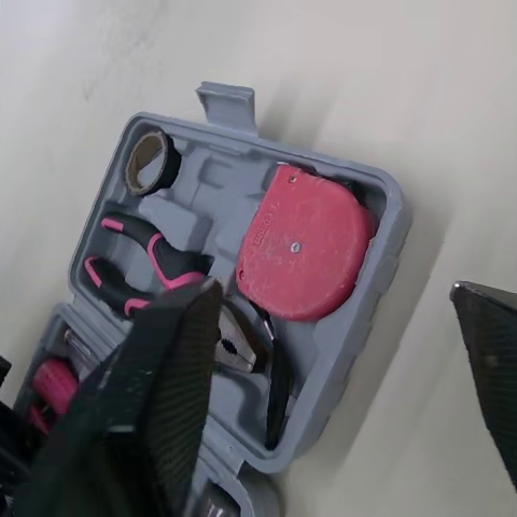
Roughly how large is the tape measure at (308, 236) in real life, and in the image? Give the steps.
Actual span ~ 5.7 cm
Edge pixels: (277, 317), (331, 179)
Span in pixels = sqrt((331 - 277)**2 + (317 - 179)**2) = 148 px
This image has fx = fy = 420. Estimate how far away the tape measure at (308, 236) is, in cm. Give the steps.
Depth = focal length * actual span / span in pixels = 420 * 5.7 / 148 = 16.2 cm
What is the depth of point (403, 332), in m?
0.152
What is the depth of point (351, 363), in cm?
15.7
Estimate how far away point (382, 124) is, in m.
0.175
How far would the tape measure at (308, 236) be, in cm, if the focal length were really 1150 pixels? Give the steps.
Depth = focal length * actual span / span in pixels = 1150 * 5.7 / 148 = 44.3 cm
